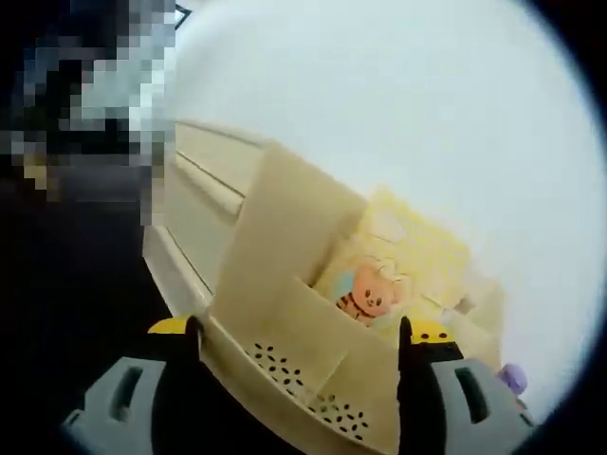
The distance from the camera to the spot at (264, 191) is 3.3 inches.
The distance from the camera to the spot at (351, 321) exceeds that to the spot at (229, 381) by 1.2 inches.
The depth of the spot at (248, 229) is 3.4 inches.
The range from the camera to the spot at (195, 154) is 4.0 inches.
